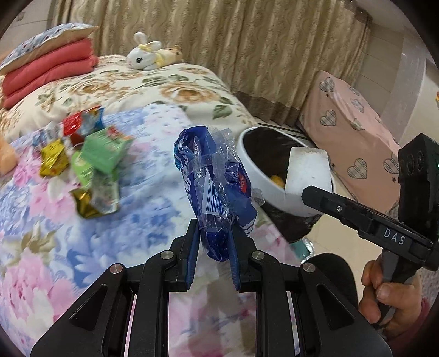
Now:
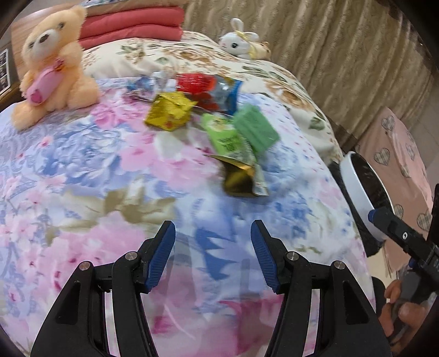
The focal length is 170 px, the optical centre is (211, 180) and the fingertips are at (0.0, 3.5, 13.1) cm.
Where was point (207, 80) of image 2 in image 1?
[78, 119]
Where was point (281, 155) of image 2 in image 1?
[150, 163]
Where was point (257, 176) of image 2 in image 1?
[111, 195]
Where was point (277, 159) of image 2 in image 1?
[145, 169]
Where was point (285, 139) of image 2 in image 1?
[163, 143]
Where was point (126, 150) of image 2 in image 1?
[32, 200]
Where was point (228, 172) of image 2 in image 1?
[78, 203]
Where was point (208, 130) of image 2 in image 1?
[74, 167]
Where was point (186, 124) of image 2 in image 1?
[69, 165]
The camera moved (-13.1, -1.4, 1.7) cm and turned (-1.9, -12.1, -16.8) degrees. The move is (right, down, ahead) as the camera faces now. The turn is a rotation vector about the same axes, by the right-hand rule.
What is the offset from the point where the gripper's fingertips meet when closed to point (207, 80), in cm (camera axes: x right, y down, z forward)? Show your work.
Same point in image 1: (78, 119)
Lens distortion: too large to triangulate
Estimated depth ≈ 23.3 cm
Right of the camera ≈ -0.6 cm
Down from the camera ≈ -15.7 cm
Offset = (right, down, depth) - fingertips = (-0.6, -15.7, 23.3) - (0.0, 3.5, 13.1) = (-0.6, -19.2, 10.2) cm
Between the fingers? no
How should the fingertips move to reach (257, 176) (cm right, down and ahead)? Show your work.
Same point in image 1: (111, 195)
Lens distortion: too large to triangulate
Estimated depth ≈ 18.1 cm
Right of the camera ≈ 5.1 cm
Down from the camera ≈ -0.4 cm
Offset = (right, down, depth) - fingertips = (5.1, -0.4, 18.1) - (0.0, 3.5, 13.1) = (5.1, -3.9, 5.0) cm
Between the fingers? no
